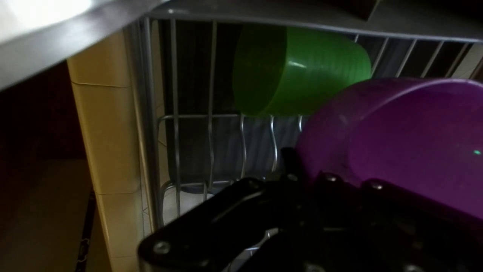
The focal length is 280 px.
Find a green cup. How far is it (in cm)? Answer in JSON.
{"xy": [302, 71], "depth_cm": 16.5}
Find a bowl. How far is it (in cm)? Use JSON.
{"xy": [419, 140], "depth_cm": 17.6}
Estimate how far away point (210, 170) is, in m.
0.303
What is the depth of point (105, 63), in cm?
25.0
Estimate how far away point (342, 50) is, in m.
0.180
